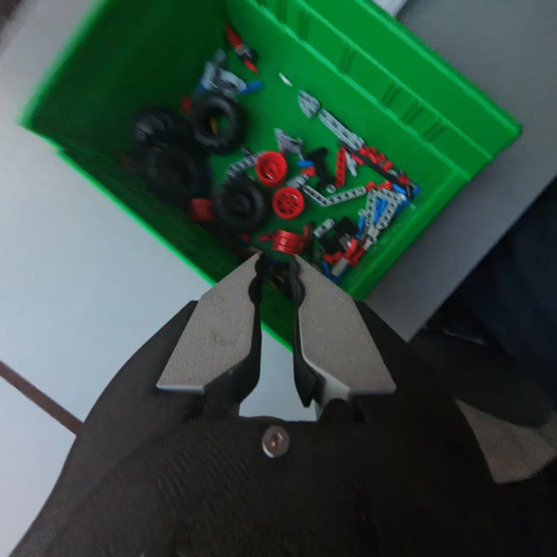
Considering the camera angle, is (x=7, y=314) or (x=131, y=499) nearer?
(x=131, y=499)

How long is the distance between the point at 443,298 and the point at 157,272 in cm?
32.9

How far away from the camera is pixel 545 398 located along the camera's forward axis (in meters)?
0.331

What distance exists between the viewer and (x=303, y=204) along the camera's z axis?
0.794ft

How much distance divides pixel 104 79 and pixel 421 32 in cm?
31.3

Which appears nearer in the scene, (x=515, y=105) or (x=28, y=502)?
(x=515, y=105)

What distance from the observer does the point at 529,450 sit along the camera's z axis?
1.005 metres

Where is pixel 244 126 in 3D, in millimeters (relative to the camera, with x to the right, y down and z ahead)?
(-37, -166, 256)

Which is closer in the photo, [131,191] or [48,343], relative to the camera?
[131,191]

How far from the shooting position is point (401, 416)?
0.058 m

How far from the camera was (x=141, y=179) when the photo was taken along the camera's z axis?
0.238 m

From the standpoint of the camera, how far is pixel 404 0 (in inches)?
9.23

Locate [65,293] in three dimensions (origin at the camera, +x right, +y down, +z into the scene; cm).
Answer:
(-25.6, 1.8, 28.2)

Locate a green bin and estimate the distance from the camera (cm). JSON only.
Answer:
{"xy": [392, 99], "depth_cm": 19.3}

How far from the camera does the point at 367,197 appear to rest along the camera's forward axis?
256 millimetres

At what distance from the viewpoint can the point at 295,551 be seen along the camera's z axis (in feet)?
0.122

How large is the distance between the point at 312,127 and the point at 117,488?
301mm

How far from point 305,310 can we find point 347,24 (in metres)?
0.217
